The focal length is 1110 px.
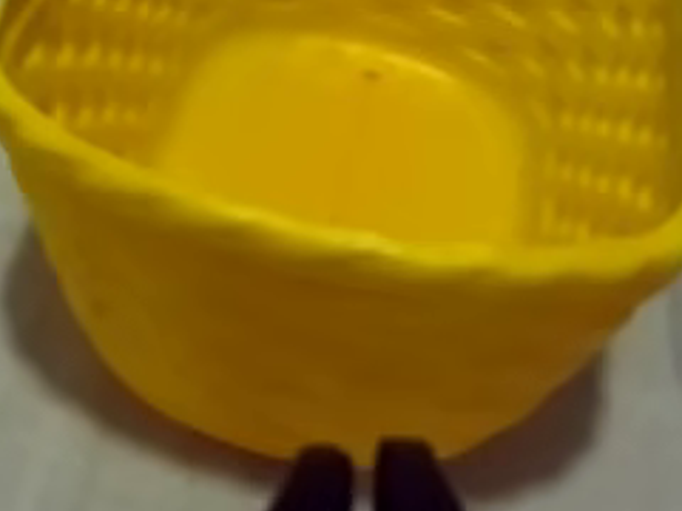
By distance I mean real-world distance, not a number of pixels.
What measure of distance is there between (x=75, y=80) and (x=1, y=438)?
10.3 centimetres

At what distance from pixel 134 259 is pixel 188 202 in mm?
30

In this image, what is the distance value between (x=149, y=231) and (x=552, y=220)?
0.571ft

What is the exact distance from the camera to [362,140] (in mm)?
395

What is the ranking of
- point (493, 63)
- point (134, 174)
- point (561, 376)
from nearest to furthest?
point (134, 174)
point (561, 376)
point (493, 63)

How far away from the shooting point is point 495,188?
39.0 centimetres

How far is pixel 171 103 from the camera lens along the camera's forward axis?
377 millimetres

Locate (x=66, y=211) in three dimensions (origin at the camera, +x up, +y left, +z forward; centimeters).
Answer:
(1.0, 6.1, 24.2)

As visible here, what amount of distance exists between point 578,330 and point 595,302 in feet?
0.043

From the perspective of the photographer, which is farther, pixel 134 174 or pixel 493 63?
pixel 493 63

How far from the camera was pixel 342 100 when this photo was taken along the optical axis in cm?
40.9

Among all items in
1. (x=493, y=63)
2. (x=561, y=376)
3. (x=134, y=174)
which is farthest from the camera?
(x=493, y=63)

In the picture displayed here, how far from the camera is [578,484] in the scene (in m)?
0.315

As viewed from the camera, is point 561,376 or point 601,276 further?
point 561,376

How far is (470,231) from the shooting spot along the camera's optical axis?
1.226 feet

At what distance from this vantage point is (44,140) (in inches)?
8.97

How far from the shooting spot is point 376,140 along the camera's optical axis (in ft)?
1.301

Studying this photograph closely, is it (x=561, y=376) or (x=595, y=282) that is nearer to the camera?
(x=595, y=282)

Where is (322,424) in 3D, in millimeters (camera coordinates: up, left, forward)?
(-42, 5, 276)

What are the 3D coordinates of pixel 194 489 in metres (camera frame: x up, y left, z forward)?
(-0.063, 0.040, 0.294)

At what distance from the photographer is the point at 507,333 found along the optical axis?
24.1 cm

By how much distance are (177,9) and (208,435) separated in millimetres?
154

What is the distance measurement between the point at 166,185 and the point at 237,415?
83 mm
